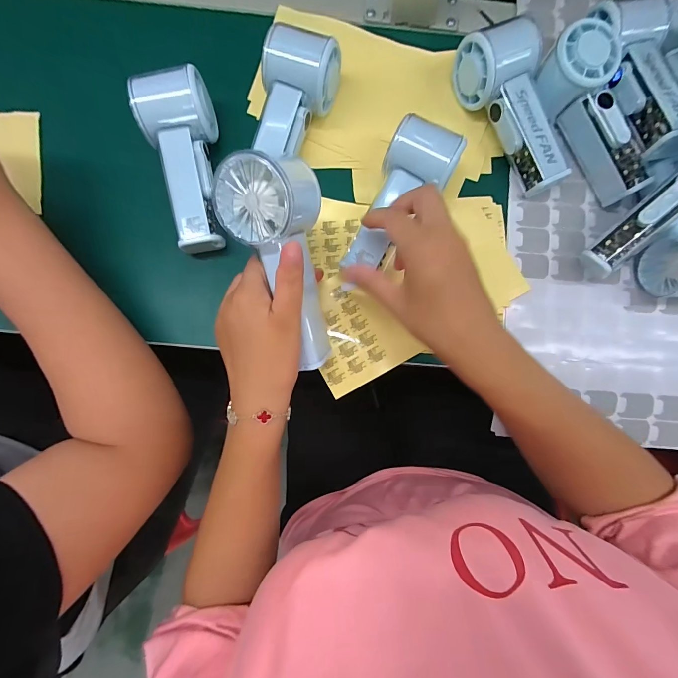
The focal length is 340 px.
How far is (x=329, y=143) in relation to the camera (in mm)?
351

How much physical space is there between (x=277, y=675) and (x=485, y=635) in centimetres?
11.3

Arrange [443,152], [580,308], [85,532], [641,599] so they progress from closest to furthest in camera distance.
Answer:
[641,599]
[85,532]
[443,152]
[580,308]

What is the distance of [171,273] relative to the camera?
35.6 cm

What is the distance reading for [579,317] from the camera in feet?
1.089

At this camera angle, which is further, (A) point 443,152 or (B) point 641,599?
(A) point 443,152

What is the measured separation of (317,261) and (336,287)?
3.2cm

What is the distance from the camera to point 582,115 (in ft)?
1.073

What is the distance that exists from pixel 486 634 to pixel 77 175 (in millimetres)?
497

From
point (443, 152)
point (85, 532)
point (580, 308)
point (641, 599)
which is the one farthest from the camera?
point (580, 308)

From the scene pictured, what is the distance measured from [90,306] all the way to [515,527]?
34.3cm

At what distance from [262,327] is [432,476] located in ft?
0.996

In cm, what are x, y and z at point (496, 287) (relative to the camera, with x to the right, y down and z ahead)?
(15.6, -5.0, 33.8)

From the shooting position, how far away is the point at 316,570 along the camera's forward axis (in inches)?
8.65

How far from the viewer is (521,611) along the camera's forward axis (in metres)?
0.168

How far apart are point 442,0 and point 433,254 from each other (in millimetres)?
340

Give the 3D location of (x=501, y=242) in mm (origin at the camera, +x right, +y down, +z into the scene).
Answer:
(162, -95, 343)

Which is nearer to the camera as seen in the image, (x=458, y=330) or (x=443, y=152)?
(x=458, y=330)

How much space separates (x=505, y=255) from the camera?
13.45 inches

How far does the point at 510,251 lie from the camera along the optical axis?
13.50 inches

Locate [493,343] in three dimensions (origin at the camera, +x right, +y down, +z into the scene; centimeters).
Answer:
(10.6, 0.4, 23.2)

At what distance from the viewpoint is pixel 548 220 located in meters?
0.351
